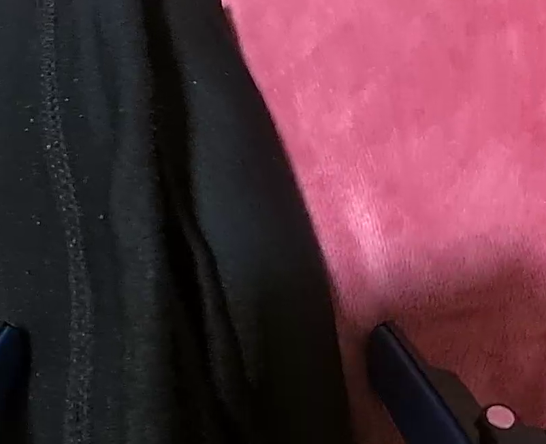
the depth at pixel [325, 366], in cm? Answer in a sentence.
Pixel [325, 366] lies at roughly 11.1 centimeters from the camera.
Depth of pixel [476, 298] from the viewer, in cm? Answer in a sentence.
The range from the camera to pixel [476, 298] is 11.2 centimeters.
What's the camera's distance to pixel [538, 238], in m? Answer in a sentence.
In this image, the depth of pixel [538, 238] is roughly 0.111 meters.
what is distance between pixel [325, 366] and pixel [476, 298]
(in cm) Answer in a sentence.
A string stretched from pixel [325, 366] to pixel [476, 298] would measure 4.9 centimeters.
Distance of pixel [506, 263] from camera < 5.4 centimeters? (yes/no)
No
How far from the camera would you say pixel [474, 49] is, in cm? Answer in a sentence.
In camera coordinates, pixel [474, 49] has a depth of 13.9 centimeters.
